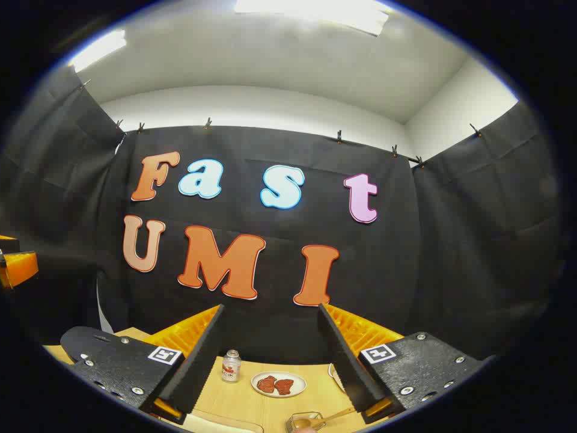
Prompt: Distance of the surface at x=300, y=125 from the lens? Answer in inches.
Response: 73.4 in

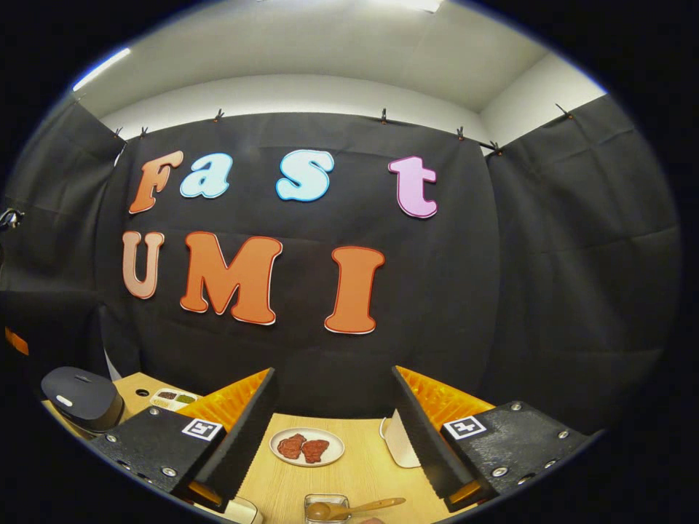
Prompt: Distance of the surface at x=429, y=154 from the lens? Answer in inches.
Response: 34.0 in

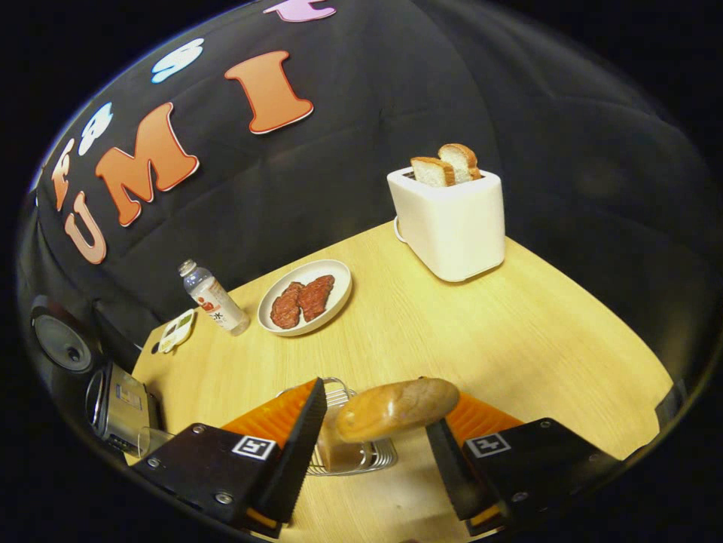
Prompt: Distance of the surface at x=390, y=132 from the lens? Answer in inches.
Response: 20.6 in

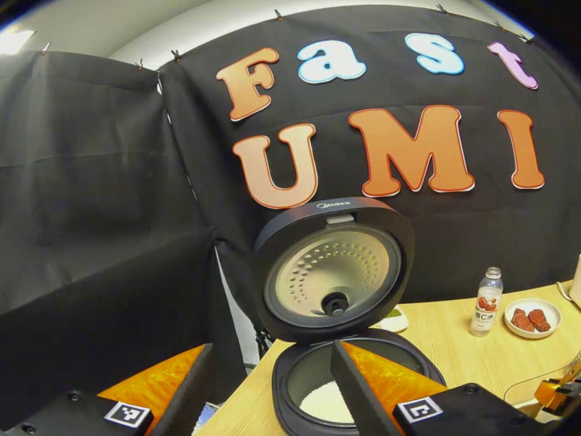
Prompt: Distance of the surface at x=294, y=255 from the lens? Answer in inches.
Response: 11.8 in

